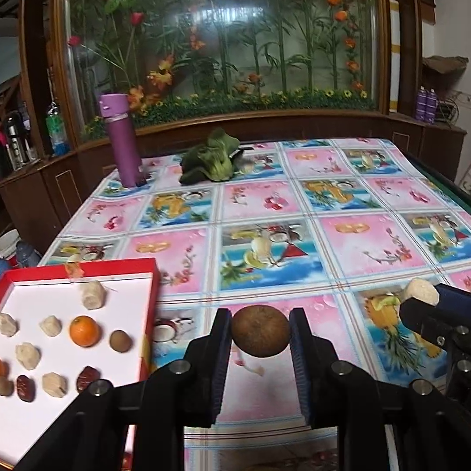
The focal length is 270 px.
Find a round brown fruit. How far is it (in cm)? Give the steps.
Location: (260, 327)
Edge pixels: (231, 331), (289, 331)
Size in the image = 289 − 231 = 58 px
True size ≈ 2.3 cm
Depth = focal length × true size ÷ size in the image = 270 × 2.3 ÷ 58 = 10.7 cm
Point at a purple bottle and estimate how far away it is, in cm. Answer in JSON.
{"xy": [114, 104], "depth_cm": 42.7}
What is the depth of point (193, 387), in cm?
7.0
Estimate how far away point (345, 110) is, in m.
1.28
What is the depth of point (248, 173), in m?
0.54
